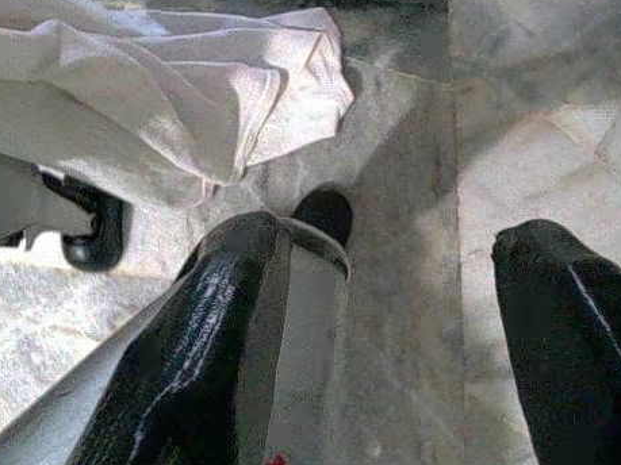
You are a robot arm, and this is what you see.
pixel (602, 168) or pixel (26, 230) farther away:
pixel (602, 168)
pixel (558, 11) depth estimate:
23.7 inches
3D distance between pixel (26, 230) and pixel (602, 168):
23.1 inches
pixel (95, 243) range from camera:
24.8 inches
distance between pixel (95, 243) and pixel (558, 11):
23.0 inches
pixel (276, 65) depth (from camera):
23.4 inches
